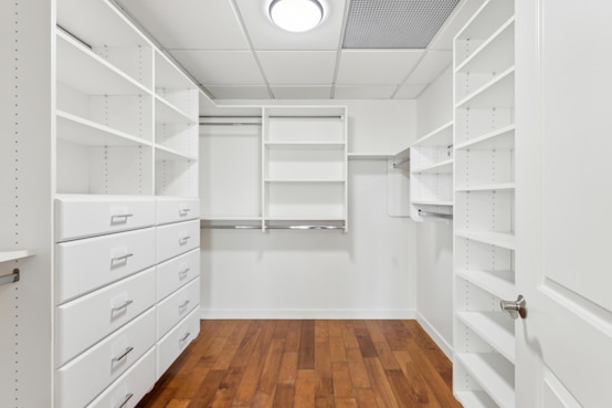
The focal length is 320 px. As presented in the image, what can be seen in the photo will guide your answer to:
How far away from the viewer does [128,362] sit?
1.55 meters

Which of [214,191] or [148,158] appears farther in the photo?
[214,191]

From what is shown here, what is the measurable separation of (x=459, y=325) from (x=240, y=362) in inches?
59.2

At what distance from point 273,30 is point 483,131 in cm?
134

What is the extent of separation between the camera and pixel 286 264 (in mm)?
3203

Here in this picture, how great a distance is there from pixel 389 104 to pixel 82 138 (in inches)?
103

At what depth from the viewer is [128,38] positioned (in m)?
1.72

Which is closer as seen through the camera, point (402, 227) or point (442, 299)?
point (442, 299)

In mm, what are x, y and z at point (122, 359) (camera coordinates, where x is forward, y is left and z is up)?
(1484, 844, -714)

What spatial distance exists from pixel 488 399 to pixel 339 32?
2.23 metres

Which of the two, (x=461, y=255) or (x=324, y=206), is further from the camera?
(x=324, y=206)

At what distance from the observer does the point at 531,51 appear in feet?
2.45

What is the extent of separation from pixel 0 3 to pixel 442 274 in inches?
115

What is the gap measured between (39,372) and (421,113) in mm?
3166

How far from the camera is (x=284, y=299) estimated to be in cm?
321

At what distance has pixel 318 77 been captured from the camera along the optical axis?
2681 millimetres

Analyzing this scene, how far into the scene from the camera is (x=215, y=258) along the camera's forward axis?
3193mm

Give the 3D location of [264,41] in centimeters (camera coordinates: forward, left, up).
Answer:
(208, 27, 105)

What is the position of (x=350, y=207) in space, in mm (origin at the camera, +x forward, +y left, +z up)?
(3220, -442, -33)

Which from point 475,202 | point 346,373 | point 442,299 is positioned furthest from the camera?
point 442,299

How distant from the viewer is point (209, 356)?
2.44m

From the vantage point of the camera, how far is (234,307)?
3188 millimetres

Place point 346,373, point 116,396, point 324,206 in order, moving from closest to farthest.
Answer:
1. point 116,396
2. point 346,373
3. point 324,206
